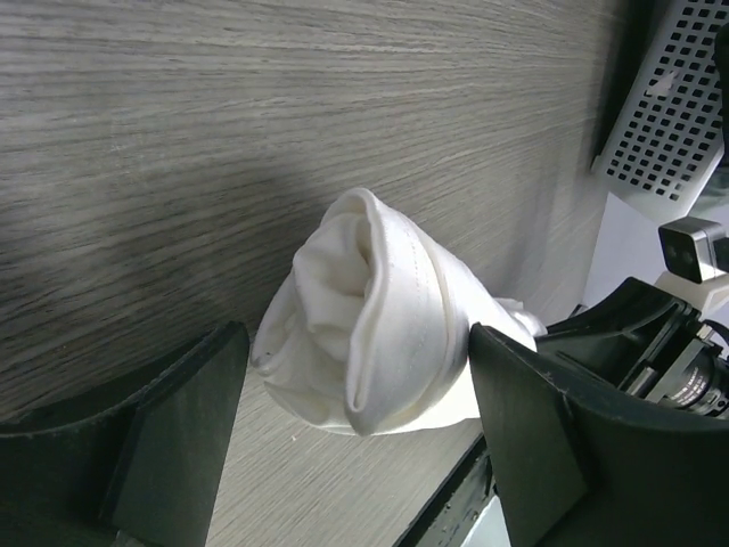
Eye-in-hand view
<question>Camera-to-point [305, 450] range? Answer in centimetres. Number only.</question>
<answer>20.7</answer>
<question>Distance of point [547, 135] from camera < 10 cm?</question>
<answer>Nope</answer>
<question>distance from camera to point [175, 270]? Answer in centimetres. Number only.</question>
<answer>13.0</answer>
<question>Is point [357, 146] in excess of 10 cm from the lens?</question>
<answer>Yep</answer>
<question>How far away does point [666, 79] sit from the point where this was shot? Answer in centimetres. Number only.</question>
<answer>43.2</answer>
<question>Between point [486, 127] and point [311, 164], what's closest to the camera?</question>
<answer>point [311, 164]</answer>
